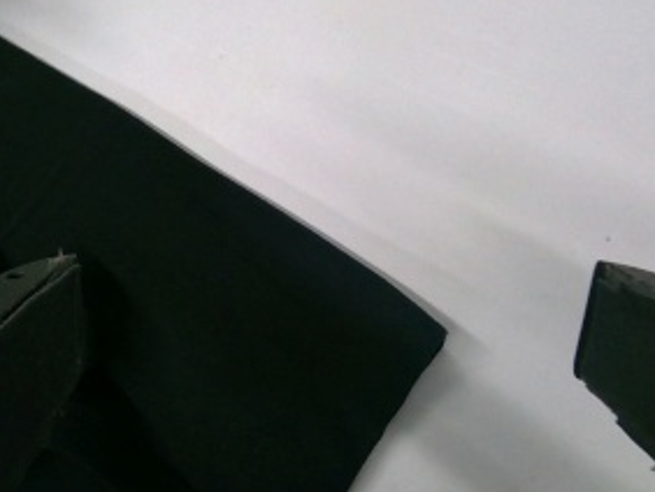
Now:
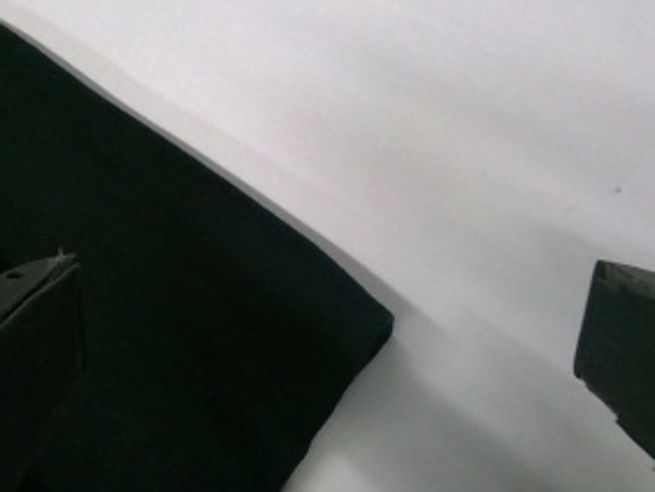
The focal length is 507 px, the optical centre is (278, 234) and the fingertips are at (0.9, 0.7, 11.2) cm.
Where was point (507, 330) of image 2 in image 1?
[532, 343]
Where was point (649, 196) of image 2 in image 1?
[631, 243]
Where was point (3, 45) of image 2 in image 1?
[110, 116]
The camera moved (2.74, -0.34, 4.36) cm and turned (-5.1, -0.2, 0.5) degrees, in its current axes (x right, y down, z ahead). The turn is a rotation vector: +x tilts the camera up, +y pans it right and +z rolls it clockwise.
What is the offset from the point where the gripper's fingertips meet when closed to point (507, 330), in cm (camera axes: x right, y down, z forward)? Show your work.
In image 1: (532, 343)
Lens distortion: small
Corrected for the turn = (532, 343) rotated by (5.1, 0.2, -0.5) degrees = (531, 295)
Shift in y = 295 - 330 = -35 px
Pixels from centre = 295 - 234 = 61 px
Depth = (focal length * move down - pixels from centre * move ahead) / shift = (507 * (-0.34) - 61 * 4.36) / (-35) = (-172.38 - 265.96) / (-35) = -438.34 / (-35) = 12.5 cm
Right of the camera = (x - centre x) * depth / focal length = (507 - 278) * 12.5 / 507 = 5.6 cm
Down from the camera = (y - centre y) * depth / focal length = (330 - 234) * 12.5 / 507 = 2.4 cm
Offset = (right, down, depth) - fingertips = (5.6, 2.4, 12.5) - (0.9, 0.7, 11.2) = (4.7, 1.7, 1.3) cm
If I closed now, would that point be between the fingertips? no
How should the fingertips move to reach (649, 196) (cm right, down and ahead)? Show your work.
In image 1: (631, 243)
Lens distortion: small, but the shift is too small to rely on once the turn is undone
Estimated depth ~ 12.1 cm
Right of the camera = (x - centre x) * depth / focal length = (649 - 278) * 12.1 / 507 = 8.9 cm
Down from the camera = (y - centre y) * depth / focal length = (196 - 234) * 12.1 / 507 = -0.9 cm
Offset = (right, down, depth) - fingertips = (8.9, -0.9, 12.1) - (0.9, 0.7, 11.2) = (8.0, -1.6, 0.9) cm
If I closed now, would that point be between the fingertips? no
